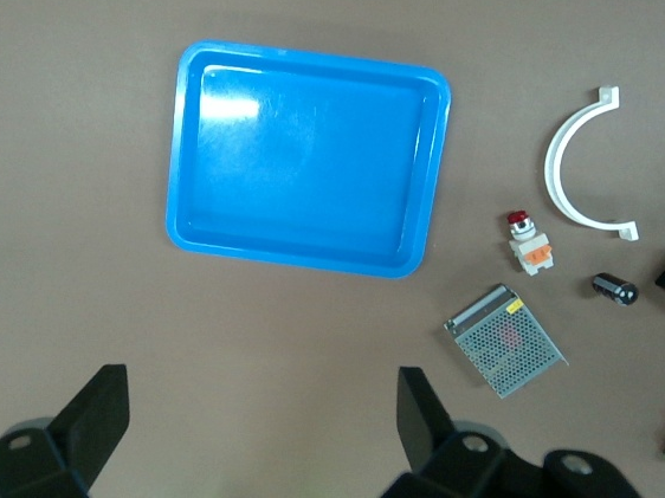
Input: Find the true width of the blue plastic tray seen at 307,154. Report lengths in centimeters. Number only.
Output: 33.2
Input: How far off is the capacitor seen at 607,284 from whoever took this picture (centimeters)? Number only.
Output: 58.8
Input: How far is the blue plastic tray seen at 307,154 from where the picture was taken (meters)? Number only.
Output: 0.597
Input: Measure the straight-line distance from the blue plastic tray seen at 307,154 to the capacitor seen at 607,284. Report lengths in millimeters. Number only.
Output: 424
